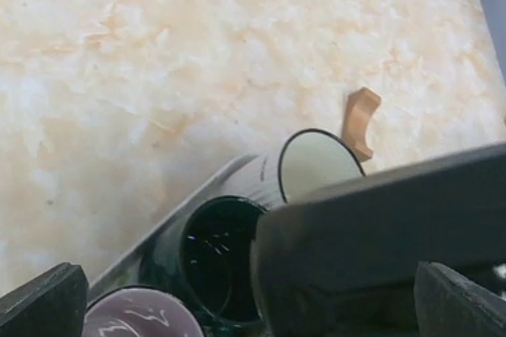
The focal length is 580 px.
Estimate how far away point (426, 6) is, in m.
0.747
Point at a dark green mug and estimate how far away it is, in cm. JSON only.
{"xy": [213, 277], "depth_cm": 45.7}
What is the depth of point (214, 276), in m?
0.458
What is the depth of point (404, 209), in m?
0.220
